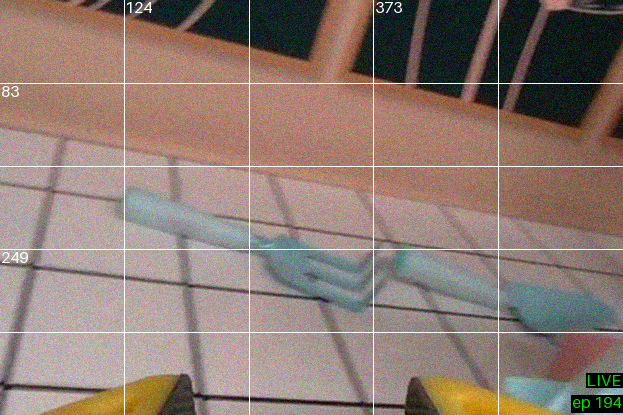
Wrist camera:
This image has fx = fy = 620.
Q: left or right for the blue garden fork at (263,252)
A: Left.
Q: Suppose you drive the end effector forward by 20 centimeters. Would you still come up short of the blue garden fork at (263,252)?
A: Yes.
